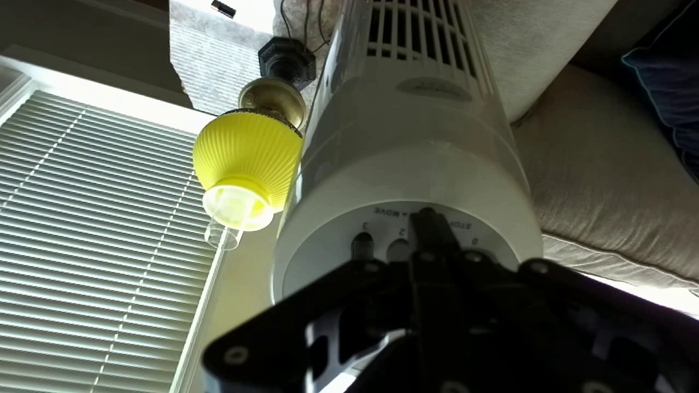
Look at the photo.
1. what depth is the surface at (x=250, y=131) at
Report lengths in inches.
Roughly 24.7 in.
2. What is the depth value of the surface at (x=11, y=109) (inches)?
Roughly 38.3 in.
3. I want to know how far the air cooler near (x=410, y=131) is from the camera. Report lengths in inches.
Roughly 7.1 in.
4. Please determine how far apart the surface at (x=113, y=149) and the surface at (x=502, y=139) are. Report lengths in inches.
Roughly 41.8 in.
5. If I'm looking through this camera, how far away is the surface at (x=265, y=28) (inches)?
Roughly 34.3 in.
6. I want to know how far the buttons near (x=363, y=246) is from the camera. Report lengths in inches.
Roughly 7.7 in.
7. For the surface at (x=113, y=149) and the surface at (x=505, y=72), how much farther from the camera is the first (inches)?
Roughly 10.3 in.
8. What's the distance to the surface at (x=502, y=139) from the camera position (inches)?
Roughly 7.9 in.
